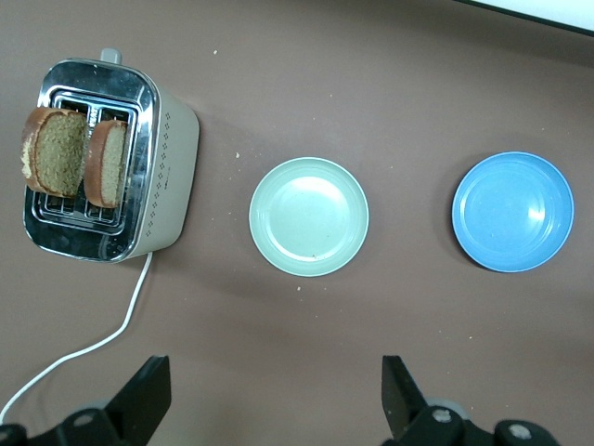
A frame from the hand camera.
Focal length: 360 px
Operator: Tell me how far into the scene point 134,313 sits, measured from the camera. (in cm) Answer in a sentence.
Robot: From where the picture was taken, point 134,313 is about 64.4 cm away.
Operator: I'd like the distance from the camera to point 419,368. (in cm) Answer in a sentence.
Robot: In this image, the depth of point 419,368 is roughly 63.7 cm.
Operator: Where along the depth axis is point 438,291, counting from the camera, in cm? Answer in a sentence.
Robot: Point 438,291 appears at a camera distance of 62.6 cm.
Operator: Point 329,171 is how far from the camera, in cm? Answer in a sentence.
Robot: Measured from the camera, point 329,171 is 60.2 cm away.
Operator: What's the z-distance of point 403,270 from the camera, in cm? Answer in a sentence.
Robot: From where the picture was taken, point 403,270 is about 62.6 cm away.
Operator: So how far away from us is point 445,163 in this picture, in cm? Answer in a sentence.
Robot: Point 445,163 appears at a camera distance of 61.2 cm.
